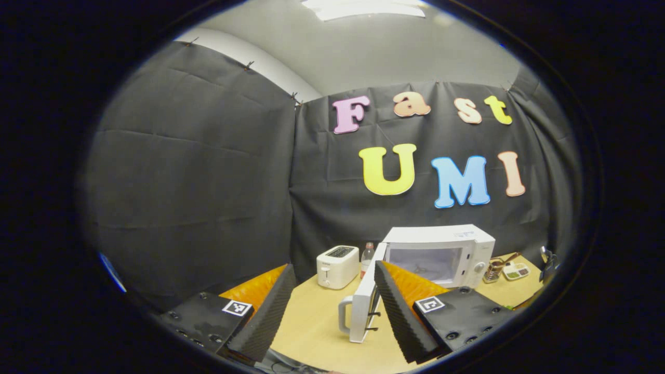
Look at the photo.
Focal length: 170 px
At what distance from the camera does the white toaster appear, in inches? 23.6 in.
